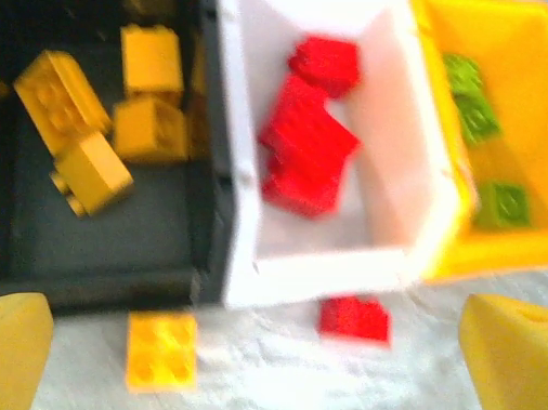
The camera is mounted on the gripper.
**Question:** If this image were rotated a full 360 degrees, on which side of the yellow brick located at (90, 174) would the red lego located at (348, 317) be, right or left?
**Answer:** right

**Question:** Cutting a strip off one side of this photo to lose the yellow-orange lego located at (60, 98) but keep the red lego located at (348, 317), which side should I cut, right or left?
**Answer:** left

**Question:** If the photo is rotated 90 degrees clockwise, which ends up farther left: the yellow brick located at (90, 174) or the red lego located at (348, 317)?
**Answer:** the red lego

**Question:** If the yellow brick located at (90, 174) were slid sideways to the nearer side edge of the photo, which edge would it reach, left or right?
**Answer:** left

